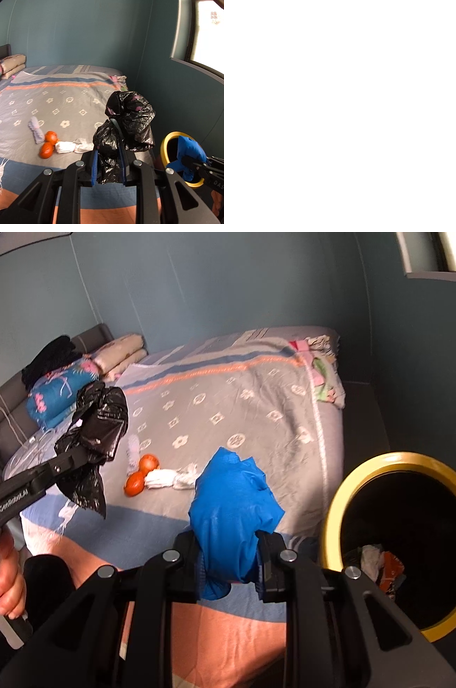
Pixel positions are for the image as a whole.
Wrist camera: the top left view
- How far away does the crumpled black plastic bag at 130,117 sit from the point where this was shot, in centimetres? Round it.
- 11 centimetres
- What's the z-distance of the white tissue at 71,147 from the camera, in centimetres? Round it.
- 34 centimetres
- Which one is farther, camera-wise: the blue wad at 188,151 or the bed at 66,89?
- The bed
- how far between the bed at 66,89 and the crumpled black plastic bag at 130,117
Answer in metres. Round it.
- 0.69 metres
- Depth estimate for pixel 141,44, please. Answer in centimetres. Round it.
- 141 centimetres
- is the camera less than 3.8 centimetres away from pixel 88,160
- No
